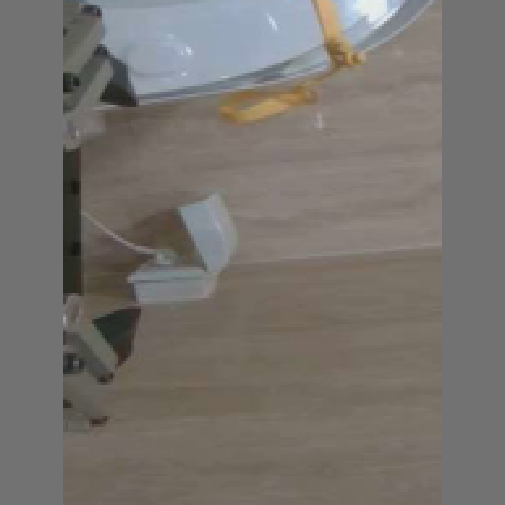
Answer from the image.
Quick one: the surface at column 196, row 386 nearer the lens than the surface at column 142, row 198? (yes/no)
yes
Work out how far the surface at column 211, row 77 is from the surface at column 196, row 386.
30.0cm
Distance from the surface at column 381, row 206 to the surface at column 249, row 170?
17.8cm
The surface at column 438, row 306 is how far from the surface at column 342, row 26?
36.7cm
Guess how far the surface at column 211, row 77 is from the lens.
34.0cm
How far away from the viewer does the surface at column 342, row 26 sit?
38.2cm
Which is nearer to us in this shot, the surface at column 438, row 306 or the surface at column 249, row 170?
the surface at column 438, row 306
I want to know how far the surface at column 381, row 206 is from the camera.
70.5cm
